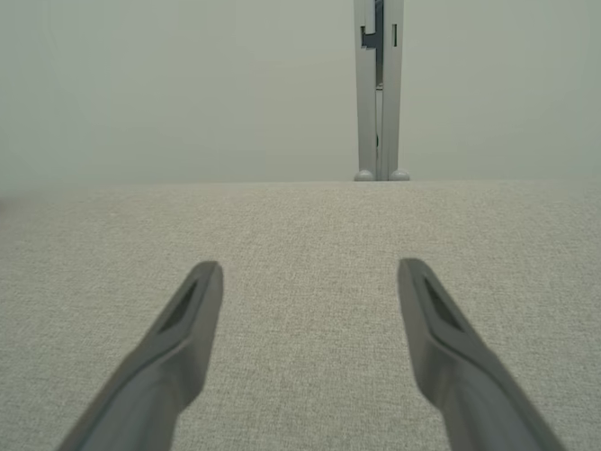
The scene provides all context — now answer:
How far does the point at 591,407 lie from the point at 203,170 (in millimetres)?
853

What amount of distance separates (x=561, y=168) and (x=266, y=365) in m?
0.766

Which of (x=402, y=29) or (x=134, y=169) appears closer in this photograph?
(x=402, y=29)

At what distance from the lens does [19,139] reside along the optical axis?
1021 mm

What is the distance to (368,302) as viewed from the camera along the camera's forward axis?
31.1 centimetres

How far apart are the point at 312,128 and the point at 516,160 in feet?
1.272

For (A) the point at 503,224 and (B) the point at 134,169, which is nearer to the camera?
(A) the point at 503,224

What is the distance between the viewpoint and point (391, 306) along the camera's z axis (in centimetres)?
30.6

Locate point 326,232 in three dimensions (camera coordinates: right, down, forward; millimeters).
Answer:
(24, 7, 403)

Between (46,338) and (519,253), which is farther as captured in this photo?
(519,253)

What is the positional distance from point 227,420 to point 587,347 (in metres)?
0.216

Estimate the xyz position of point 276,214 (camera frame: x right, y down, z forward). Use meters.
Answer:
(-0.023, -0.010, 0.445)

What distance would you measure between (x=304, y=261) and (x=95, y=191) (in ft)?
1.127

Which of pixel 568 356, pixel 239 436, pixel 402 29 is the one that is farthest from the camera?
pixel 402 29

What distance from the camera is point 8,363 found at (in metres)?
0.293

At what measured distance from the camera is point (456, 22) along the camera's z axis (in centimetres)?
75.3

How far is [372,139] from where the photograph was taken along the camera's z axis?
875 mm

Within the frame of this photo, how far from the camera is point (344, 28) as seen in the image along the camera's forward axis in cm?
79.2

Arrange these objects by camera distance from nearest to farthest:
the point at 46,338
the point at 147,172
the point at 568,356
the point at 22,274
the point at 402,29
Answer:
the point at 568,356 → the point at 46,338 → the point at 22,274 → the point at 402,29 → the point at 147,172

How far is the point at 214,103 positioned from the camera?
35.32 inches

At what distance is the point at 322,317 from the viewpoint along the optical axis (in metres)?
0.302

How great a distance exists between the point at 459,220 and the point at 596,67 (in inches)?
21.20

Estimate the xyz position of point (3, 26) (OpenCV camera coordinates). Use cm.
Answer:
(-61.2, -41.0, 90.1)
